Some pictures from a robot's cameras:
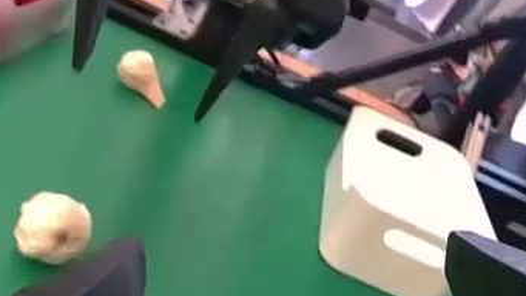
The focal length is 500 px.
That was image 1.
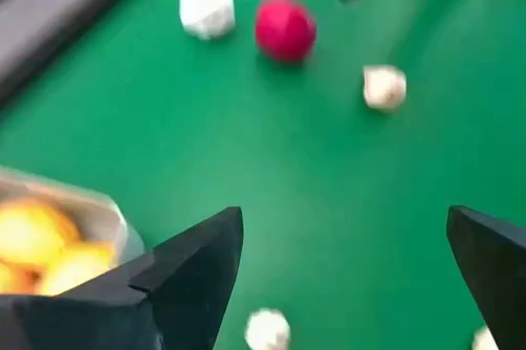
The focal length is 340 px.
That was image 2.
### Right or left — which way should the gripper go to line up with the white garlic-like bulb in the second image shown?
right

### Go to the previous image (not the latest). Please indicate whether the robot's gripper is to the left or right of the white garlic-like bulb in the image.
right

